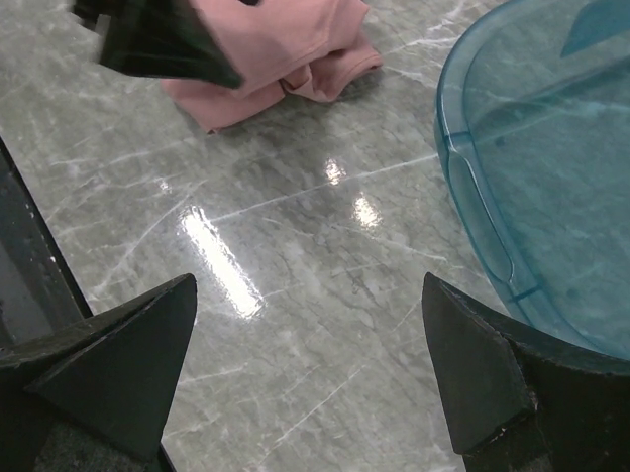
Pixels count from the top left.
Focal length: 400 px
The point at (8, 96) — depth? 0.411 m
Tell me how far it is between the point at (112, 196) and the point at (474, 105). 0.328 m
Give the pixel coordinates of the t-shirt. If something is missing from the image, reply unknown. (293, 41)
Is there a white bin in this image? No
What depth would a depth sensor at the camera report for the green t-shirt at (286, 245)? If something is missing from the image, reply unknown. unknown
